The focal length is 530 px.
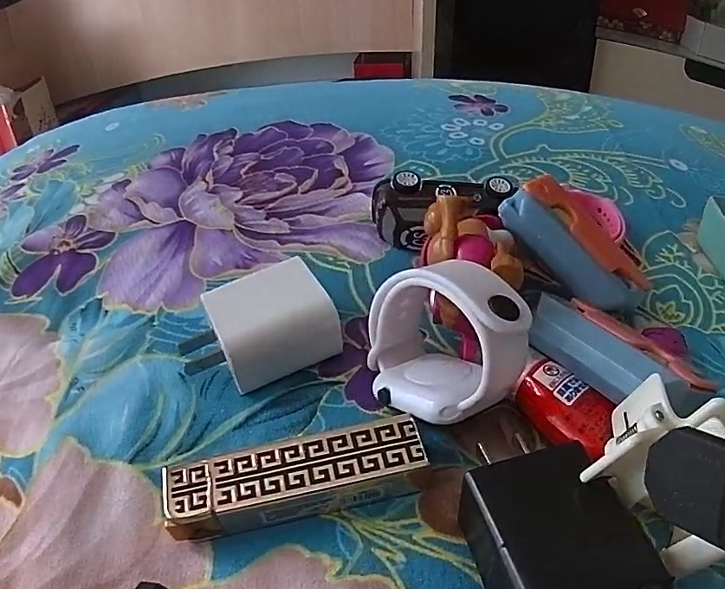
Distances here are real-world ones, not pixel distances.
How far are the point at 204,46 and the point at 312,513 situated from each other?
4.997ft

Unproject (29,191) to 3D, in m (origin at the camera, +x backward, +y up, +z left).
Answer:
(-0.358, 0.097, 0.258)

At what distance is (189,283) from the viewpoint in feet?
0.80

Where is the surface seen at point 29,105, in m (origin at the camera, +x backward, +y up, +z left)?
(-1.114, 0.541, 0.835)

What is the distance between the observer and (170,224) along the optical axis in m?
0.28

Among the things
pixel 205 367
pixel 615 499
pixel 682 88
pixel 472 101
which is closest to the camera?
pixel 615 499

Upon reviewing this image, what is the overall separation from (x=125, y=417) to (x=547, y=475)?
0.15 metres

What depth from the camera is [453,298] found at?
147 millimetres

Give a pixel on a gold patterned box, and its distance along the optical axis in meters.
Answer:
(296, 475), 0.144 meters

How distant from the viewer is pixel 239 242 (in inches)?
10.51

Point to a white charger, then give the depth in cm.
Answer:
[275, 324], 18.3 cm

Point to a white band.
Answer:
(448,350)

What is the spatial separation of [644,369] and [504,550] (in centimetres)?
7.1

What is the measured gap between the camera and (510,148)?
34.1 cm

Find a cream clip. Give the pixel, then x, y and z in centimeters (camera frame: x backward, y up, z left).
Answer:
(635, 444), at (-11.1, -3.3, -6.5)

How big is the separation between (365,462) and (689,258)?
22.1 cm

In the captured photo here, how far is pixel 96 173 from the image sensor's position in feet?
1.19

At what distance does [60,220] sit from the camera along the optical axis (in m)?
0.31

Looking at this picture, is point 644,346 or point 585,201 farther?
point 585,201

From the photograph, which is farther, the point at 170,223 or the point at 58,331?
the point at 170,223

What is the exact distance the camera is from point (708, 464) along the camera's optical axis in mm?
76

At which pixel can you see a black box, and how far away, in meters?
[560, 558], 0.108 meters
